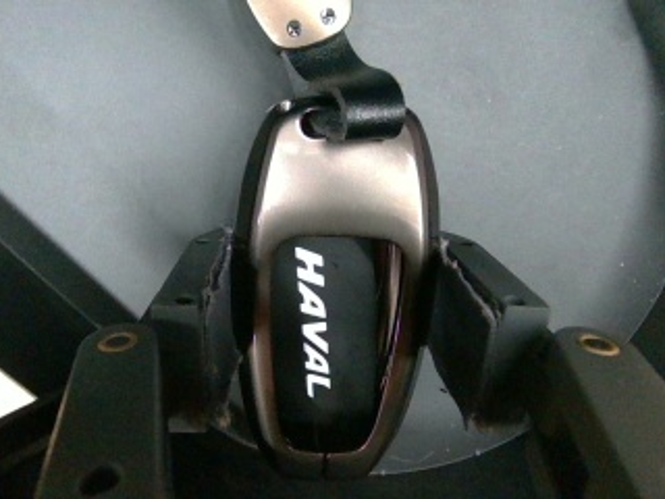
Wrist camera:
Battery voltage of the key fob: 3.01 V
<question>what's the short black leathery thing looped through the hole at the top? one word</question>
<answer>Strap</answer>
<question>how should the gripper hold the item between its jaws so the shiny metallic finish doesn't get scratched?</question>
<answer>Grip it gently by the sides with just enough force to keep it from slipping, and don't drag it across the jaws.</answer>
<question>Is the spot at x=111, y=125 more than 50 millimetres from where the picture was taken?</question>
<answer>yes</answer>
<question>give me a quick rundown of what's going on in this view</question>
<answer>A two-jaw gripper is positioned around a HAVAL car key in a bronze-grey metallic case. A black strap with a light metal piece is attached to the top of the case. Behind it is a plain grey surface.</answer>
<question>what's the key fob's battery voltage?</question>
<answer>3.01 V</answer>
